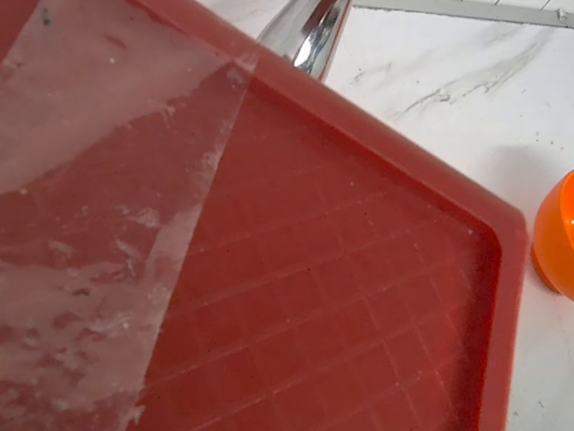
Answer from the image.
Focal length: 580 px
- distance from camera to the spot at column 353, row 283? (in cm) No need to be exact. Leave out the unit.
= 13
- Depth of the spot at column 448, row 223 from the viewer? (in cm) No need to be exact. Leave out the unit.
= 15
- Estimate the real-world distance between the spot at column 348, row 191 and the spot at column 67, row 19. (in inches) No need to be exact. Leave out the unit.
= 3
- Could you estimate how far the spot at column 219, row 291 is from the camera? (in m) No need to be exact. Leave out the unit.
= 0.12
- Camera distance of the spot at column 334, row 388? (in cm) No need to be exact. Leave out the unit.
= 12
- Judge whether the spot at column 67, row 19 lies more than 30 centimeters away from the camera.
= No.
